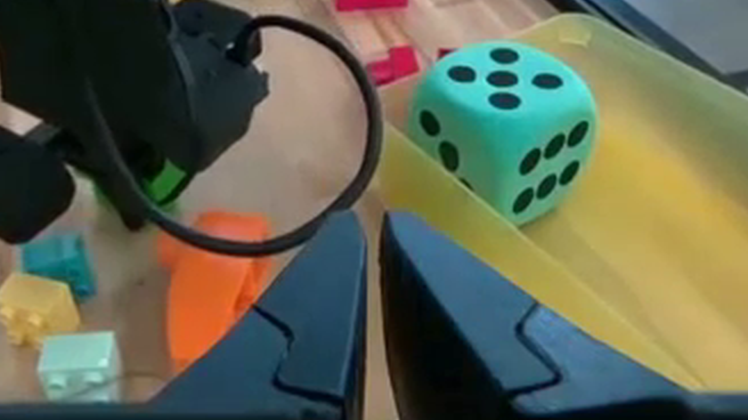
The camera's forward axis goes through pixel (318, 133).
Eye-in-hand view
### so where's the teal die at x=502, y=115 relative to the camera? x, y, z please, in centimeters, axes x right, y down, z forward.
(9.8, -0.6, 38.6)

